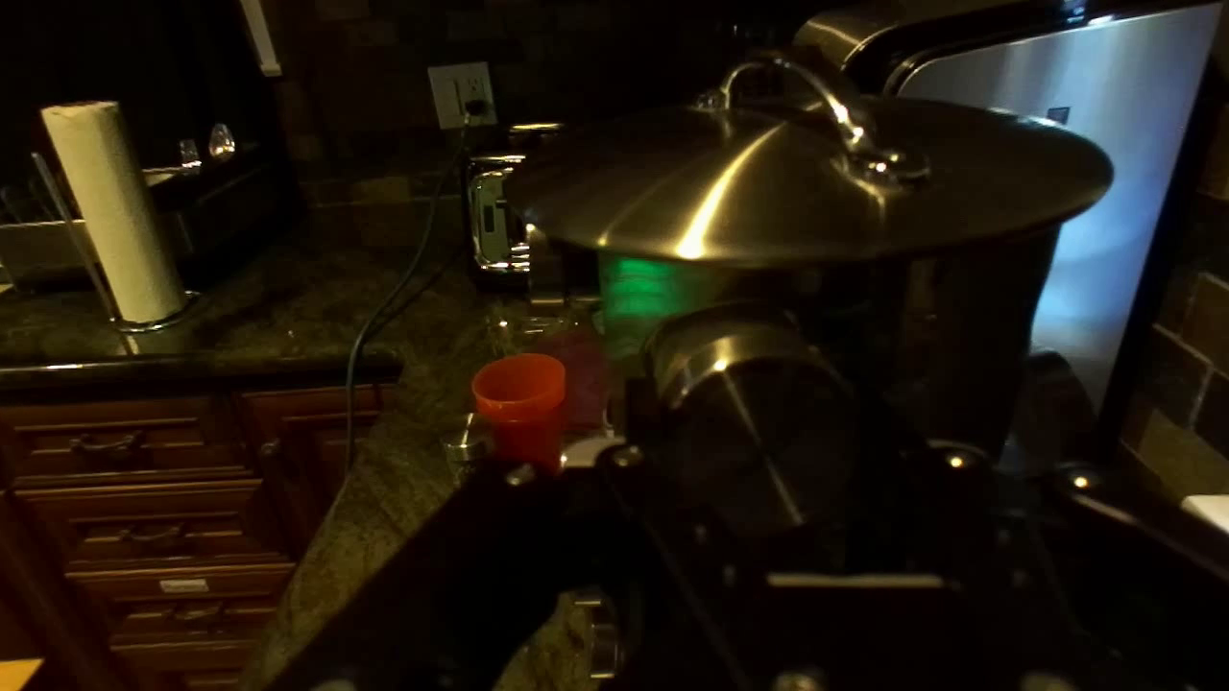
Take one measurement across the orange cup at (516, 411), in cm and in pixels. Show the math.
Real size ≈ 6.8 cm
Opposite edges: (477, 410), (562, 414)
Size in pixels = √((562 − 477)² + (414 − 410)²) = 85 px
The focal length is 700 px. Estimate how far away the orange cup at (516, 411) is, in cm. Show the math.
Distance from the camera = focal length × real size ÷ size in pixels = 700 × 6.8 ÷ 85 = 56.0 cm
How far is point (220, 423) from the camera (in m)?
0.952
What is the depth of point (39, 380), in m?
0.918
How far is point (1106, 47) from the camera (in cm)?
38.8
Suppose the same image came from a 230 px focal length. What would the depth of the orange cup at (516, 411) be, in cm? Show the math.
Distance from the camera = focal length × real size ÷ size in pixels = 230 × 6.8 ÷ 85 = 18.4 cm
